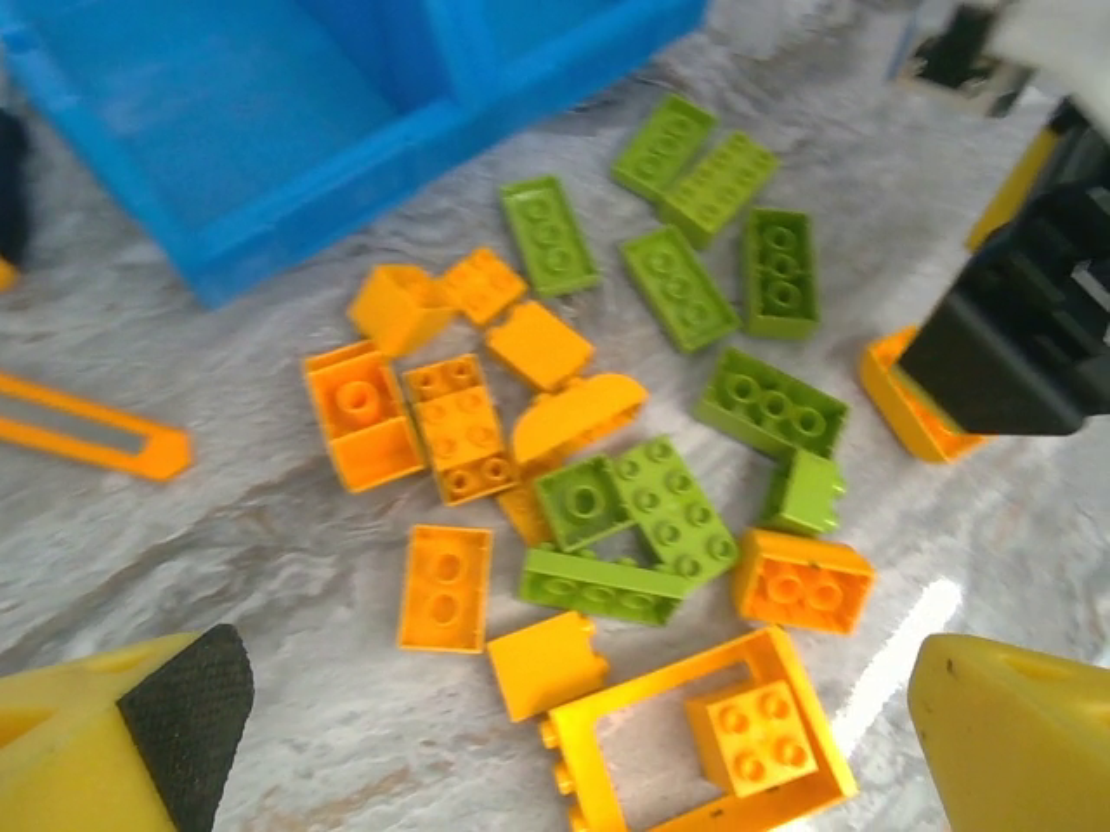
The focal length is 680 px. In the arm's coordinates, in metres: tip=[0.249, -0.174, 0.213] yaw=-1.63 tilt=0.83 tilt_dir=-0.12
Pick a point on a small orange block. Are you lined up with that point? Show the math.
Small orange block: at (547, 664)
Where the gripper would land if it went straight down: (540, 686)
Error right in the image ≈ 0.003 m
Error up in the image ≈ 0.008 m
Image right, in the arm's axes = (cos(yaw), sin(yaw)) = (cos(-1.63), sin(-1.63)) = (-0.059, -0.998)
Image up, in the arm's axes = (-sin(yaw), cos(yaw)) = (0.998, -0.059)
Move = error right × image right + error up × image up = 0.003 × (-0.059, -0.998) + 0.008 × (0.998, -0.059) = (0.008, -0.003) m
Goal = tip + move = (0.249, -0.174) + (0.008, -0.003) = (0.257, -0.177) m
Length of the move = √(0.008² + (-0.003)²) = 0.009 m
Lined up (within 0.02 m)? 0.009 < 0.02, so yes
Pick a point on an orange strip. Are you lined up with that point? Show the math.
Orange strip: at (87, 425)
Where the gripper would land if it went straight down: (540, 686)
Error right in the image ≈ -0.194 m
Error up in the image ≈ 0.102 m
Image right, in the arm's axes = (cos(yaw), sin(yaw)) = (cos(-1.63), sin(-1.63)) = (-0.059, -0.998)
Image up, in the arm's axes = (-sin(yaw), cos(yaw)) = (0.998, -0.059)
Move = error right × image right + error up × image up = -0.194 × (-0.059, -0.998) + 0.102 × (0.998, -0.059) = (0.113, 0.188) m
Goal = tip + move = (0.249, -0.174) + (0.113, 0.188) = (0.362, 0.014) m
Length of the move = √(0.113² + 0.188²) = 0.219 m
Lined up (within 0.02 m)? 0.219 ≥ 0.02, so no
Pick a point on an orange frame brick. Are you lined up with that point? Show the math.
Orange frame brick: at (796, 673)
Where the gripper would land if it went straight down: (540, 686)
Error right in the image ≈ 0.097 m
Error up in the image ≈ 0.004 m
Image right, in the arm's axes = (cos(yaw), sin(yaw)) = (cos(-1.63), sin(-1.63)) = (-0.059, -0.998)
Image up, in the arm's axes = (-sin(yaw), cos(yaw)) = (0.998, -0.059)
Move = error right × image right + error up × image up = 0.097 × (-0.059, -0.998) + 0.004 × (0.998, -0.059) = (-0.002, -0.097) m
Goal = tip + move = (0.249, -0.174) + (-0.002, -0.097) = (0.247, -0.271) m
Length of the move = √((-0.002)² + (-0.097)²) = 0.097 m
Lined up (within 0.02 m)? 0.097 ≥ 0.02, so no
